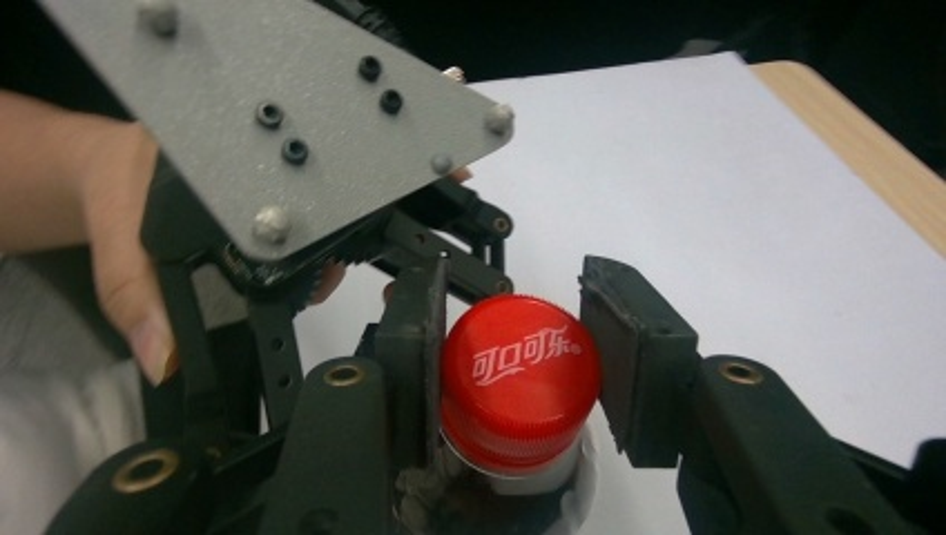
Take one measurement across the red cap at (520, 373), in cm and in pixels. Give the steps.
True span ≈ 3.2 cm
Opposite edges: (520, 297), (520, 473)
Span in the image = 473 - 297 = 176 px
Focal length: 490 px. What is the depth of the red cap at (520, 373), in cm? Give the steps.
Distance from the camera = focal length × true span / span in the image = 490 × 3.2 / 176 = 8.9 cm
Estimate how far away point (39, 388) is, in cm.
29.7
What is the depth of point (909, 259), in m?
0.36
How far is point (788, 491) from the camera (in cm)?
4.9
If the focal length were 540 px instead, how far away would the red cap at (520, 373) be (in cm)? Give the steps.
Distance from the camera = focal length × true span / span in the image = 540 × 3.2 / 176 = 9.8 cm
